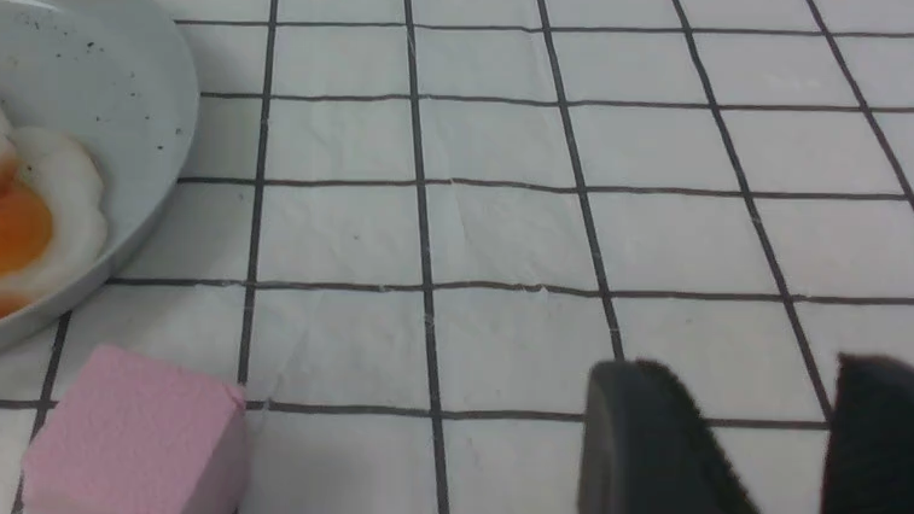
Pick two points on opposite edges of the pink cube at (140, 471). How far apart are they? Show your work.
Actual size ≈ 4.6 cm
Opposite edges: (40, 432), (234, 509)
Size in pixels = √((234 − 40)² + (509 − 432)²) = 209 px
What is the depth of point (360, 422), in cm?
26.3
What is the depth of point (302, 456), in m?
0.26
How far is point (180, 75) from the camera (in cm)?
33.9
